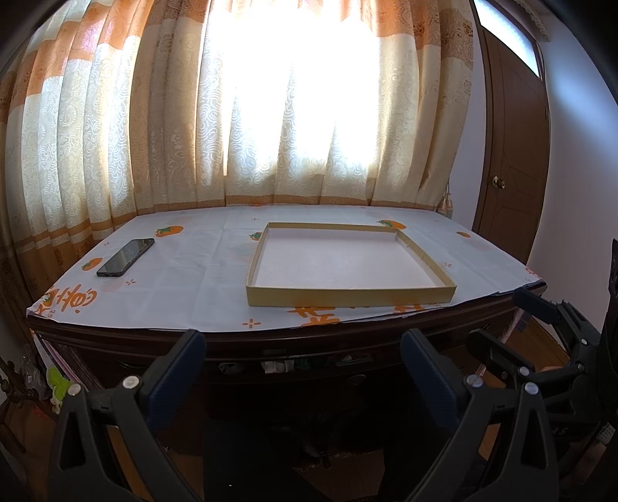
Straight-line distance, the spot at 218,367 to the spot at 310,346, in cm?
11.6 cm
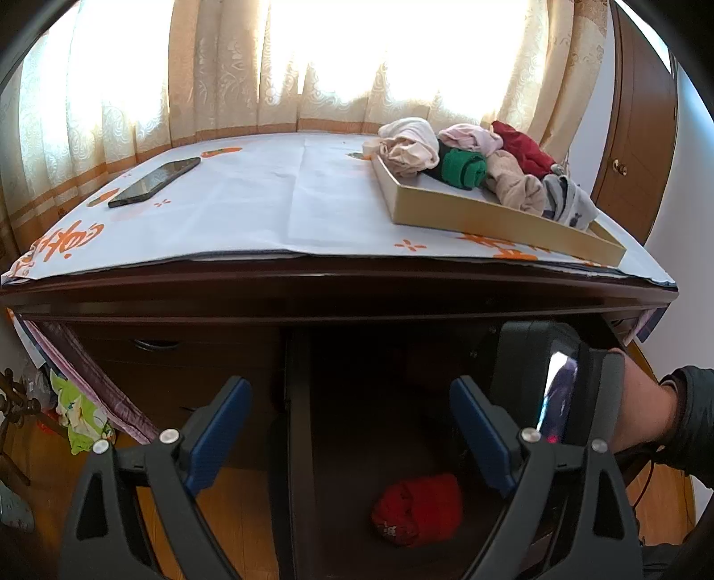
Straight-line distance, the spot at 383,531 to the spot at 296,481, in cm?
8.6 cm
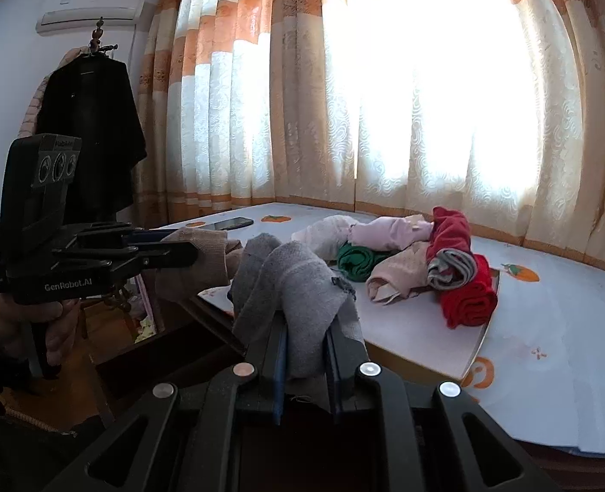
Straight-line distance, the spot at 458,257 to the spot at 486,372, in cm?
11.9 cm
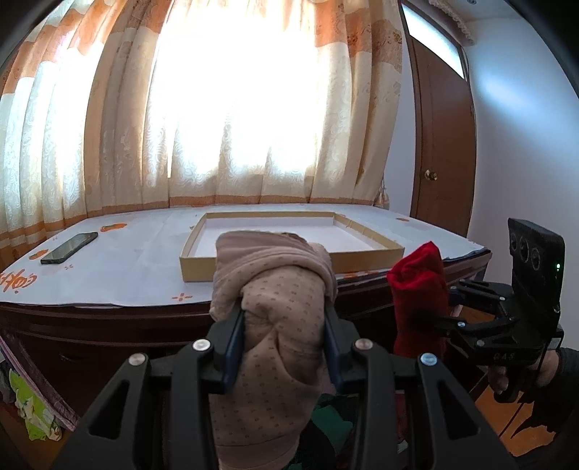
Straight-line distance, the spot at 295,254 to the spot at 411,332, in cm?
13.8 cm
